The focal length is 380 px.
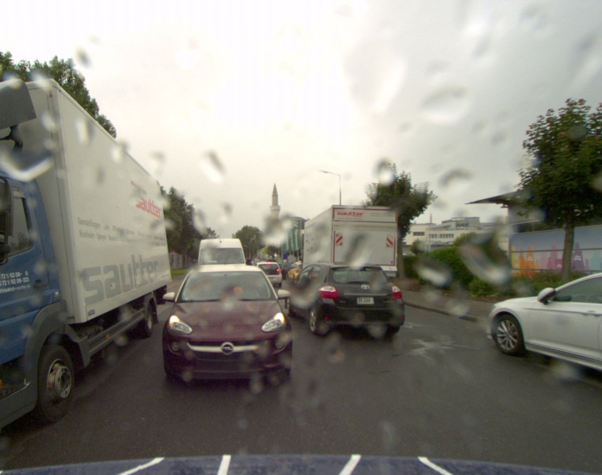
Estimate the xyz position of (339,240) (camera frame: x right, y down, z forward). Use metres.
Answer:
(1.37, 0.14, 15.46)

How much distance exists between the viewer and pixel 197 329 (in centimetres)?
444

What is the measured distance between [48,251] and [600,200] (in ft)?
49.5

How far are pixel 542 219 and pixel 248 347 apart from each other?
13305 mm

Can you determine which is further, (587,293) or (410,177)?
(410,177)

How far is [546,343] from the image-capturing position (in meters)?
5.95

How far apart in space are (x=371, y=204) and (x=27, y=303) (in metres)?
23.3

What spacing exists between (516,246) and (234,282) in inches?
913

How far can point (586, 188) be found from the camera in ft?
45.3

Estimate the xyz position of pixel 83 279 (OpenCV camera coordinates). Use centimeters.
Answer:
(-254, 49, 406)

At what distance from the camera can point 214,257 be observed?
52.8ft

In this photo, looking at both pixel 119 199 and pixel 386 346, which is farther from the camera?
pixel 386 346

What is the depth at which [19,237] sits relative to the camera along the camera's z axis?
3271mm

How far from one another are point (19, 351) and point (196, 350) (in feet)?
6.15

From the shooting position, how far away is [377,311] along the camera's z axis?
7.20 meters

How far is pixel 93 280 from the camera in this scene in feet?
14.2

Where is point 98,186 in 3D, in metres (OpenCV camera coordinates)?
(-2.85, -0.73, 5.01)

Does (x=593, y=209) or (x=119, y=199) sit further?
(x=593, y=209)

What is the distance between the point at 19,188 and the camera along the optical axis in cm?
346

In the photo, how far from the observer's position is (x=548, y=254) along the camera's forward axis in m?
22.7

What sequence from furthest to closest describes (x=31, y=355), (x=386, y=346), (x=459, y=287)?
(x=459, y=287) > (x=386, y=346) > (x=31, y=355)

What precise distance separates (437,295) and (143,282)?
45.9 ft

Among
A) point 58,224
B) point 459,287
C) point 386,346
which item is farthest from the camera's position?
point 459,287
